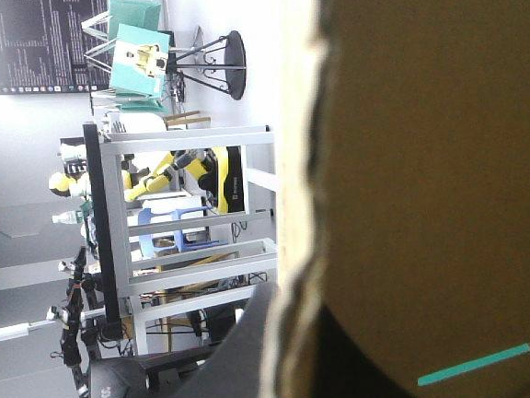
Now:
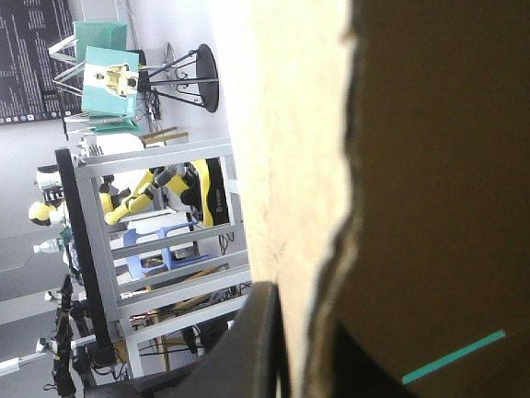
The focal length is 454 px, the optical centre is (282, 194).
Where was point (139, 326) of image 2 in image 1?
[145, 304]
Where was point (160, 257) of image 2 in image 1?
[172, 238]
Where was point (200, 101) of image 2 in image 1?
[225, 88]
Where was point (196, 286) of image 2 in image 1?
[206, 271]
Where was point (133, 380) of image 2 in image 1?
[139, 357]
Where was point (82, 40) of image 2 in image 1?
[115, 16]
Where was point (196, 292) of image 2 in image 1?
[205, 277]
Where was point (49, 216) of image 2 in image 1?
[69, 188]
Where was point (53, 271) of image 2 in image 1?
[67, 241]
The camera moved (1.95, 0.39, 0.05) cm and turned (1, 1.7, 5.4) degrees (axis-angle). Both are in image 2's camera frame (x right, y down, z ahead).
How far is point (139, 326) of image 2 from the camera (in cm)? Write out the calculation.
Match in image 1: (145, 304)
Lens distortion: small
Without the rotation = (145, 304) rotated by (-1, -1.7, -5.4) degrees = (141, 327)
Disparity in x = 141 - 139 = 2 px, too small to triangulate
Depth by eye ≈ 198.3 cm
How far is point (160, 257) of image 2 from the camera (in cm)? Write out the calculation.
Match in image 1: (172, 238)
Lens distortion: small
Without the rotation = (172, 238) rotated by (-1, -1.7, -5.4) degrees = (162, 257)
Disparity in x = 162 - 160 = 2 px, too small to triangulate
Depth by eye ≈ 456.0 cm
